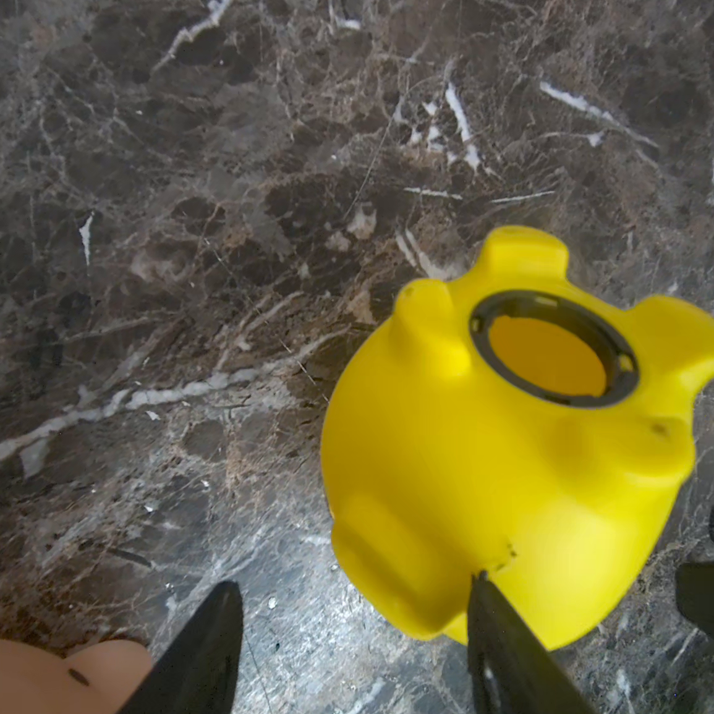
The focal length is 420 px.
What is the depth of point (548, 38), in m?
0.219
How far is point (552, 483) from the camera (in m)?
0.096
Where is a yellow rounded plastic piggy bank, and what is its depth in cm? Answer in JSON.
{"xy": [509, 454], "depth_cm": 10.0}
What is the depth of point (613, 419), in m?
0.097
